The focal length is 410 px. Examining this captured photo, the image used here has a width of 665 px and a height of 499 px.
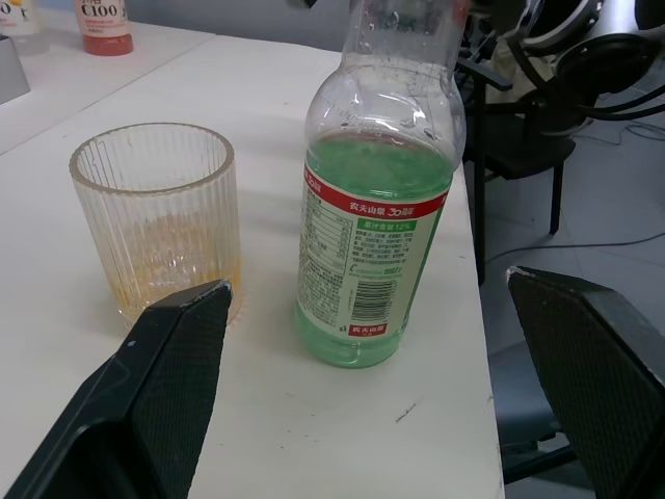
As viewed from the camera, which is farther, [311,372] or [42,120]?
[42,120]

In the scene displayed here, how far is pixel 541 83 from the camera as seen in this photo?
0.325 metres

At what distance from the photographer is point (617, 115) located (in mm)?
294

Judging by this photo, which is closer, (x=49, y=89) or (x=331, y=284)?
(x=331, y=284)

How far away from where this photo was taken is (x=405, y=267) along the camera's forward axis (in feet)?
0.577

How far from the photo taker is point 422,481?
0.169 m

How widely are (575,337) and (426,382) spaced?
0.141 meters

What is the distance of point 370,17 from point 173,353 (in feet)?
0.436

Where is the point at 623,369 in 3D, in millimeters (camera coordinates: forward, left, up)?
(63, -45, -18)

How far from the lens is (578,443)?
0.247 ft

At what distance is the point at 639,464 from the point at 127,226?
173mm

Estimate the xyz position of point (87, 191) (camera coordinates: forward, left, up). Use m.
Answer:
(0.159, 0.095, 0.023)

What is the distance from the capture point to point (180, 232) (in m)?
0.176

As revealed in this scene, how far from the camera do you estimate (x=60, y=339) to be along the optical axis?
20.6 centimetres

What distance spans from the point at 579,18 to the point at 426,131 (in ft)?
0.714

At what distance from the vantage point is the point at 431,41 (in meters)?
0.144

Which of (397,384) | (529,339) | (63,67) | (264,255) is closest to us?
(529,339)
